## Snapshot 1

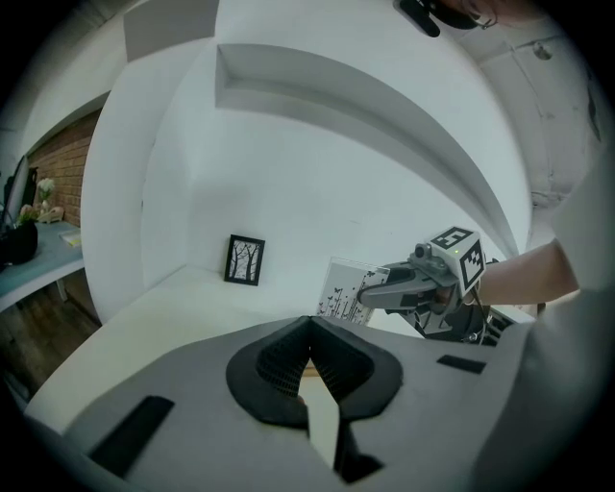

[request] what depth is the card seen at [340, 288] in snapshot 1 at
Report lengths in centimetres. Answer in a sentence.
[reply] It's about 18.4 centimetres away.
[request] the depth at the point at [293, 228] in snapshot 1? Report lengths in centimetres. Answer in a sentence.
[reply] I'd say 47.2 centimetres.
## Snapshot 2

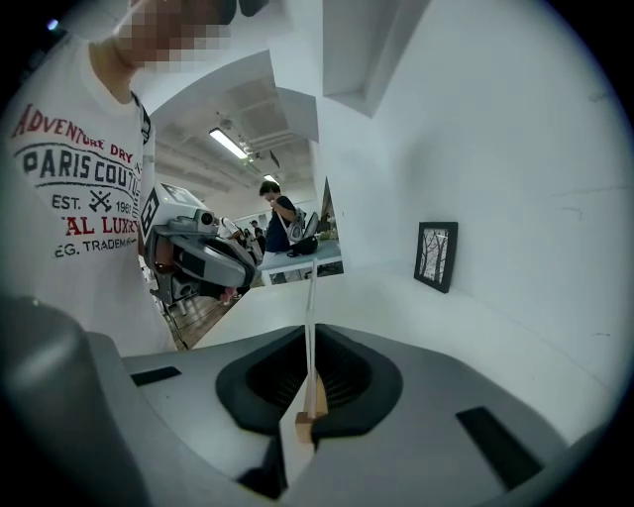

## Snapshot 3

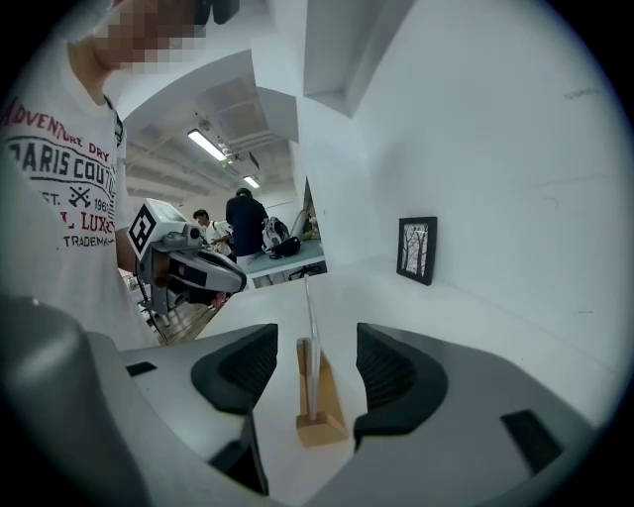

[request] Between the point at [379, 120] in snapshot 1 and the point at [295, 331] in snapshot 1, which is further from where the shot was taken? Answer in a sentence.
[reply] I'd go with the point at [379, 120] in snapshot 1.
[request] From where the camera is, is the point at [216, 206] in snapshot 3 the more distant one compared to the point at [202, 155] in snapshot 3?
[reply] Yep.
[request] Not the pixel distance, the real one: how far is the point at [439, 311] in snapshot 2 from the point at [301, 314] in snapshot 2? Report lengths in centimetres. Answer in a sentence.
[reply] I'd say 29.6 centimetres.
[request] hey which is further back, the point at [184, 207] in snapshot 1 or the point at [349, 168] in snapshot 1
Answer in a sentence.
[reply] That would be the point at [349, 168] in snapshot 1.
